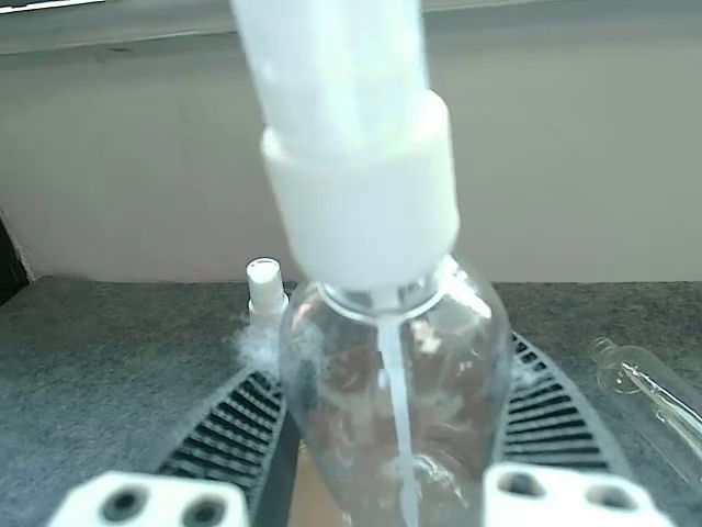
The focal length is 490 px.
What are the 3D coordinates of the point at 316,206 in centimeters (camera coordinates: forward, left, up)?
(6.8, 0.5, 0.8)

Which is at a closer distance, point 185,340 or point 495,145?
point 495,145

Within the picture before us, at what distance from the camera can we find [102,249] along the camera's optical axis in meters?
0.539

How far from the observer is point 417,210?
68 mm

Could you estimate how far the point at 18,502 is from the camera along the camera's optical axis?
1.050 ft

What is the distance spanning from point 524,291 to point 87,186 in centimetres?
43.8

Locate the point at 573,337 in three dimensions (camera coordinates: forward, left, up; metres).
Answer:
(0.394, -0.177, -0.060)

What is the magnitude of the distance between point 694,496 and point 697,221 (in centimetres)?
23.1

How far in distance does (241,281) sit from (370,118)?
482 mm

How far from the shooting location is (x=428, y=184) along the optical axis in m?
0.067

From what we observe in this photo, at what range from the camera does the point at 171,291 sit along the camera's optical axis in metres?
0.522

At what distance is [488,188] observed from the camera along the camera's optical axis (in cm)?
42.3

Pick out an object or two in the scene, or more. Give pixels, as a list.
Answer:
- clear bottle [388, 372]

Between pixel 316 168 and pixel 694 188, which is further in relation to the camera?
pixel 694 188

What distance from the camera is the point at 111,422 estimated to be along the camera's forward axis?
372 millimetres

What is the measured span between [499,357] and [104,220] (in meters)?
0.512

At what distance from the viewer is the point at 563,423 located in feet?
0.293

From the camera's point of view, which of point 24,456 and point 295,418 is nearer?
point 295,418
